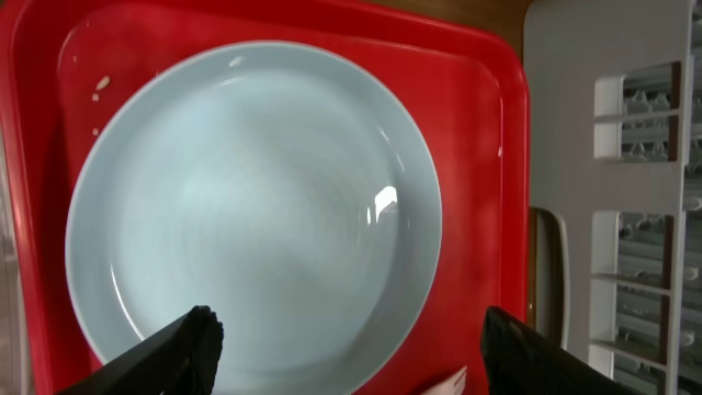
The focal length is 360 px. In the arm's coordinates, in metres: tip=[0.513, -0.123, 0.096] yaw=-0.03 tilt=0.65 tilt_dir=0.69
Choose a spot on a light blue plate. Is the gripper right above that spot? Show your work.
Light blue plate: pixel (257, 201)
Spot straight below the gripper: (252, 256)
Offset right in the image ≈ 0.002 m
Offset up in the image ≈ 0.028 m
Image right, in the arm's axes = (cos(yaw), sin(yaw)) = (cos(-0.03), sin(-0.03)) = (1.000, -0.030)
Image up, in the arm's axes = (-sin(yaw), cos(yaw)) = (0.030, 1.000)
Move = offset right × image right + offset up × image up = 0.002 × (1.000, -0.030) + 0.028 × (0.030, 1.000) = (0.003, 0.028) m
New position = tip + move = (0.513, -0.123) + (0.003, 0.028) = (0.516, -0.095) m
Distance to move = √(0.003² + 0.028²) = 0.028 m
Lined up (within 0.02 m)? 0.028 ≥ 0.02, so no
